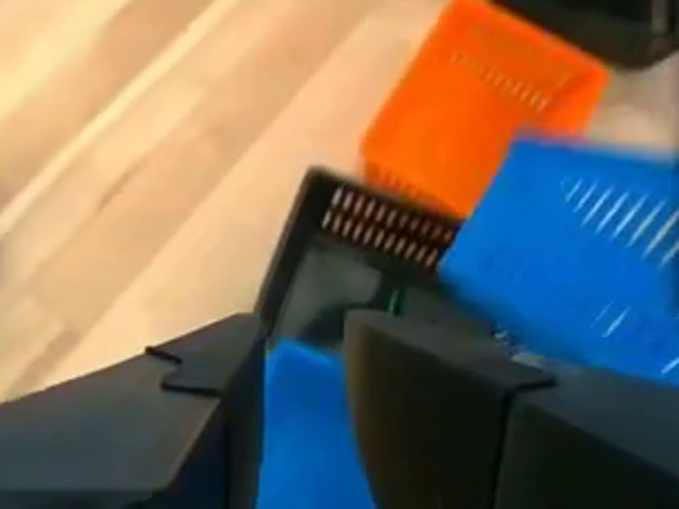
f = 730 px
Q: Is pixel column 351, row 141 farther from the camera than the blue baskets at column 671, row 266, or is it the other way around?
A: pixel column 351, row 141
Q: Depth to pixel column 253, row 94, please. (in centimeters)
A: 51.2 cm
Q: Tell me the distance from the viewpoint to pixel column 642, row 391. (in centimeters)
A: 6.9 cm
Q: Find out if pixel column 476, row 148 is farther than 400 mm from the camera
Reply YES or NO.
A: YES
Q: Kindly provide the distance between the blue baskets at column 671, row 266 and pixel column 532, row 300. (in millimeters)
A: 37 mm
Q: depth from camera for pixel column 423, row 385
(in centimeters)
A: 8.3 cm
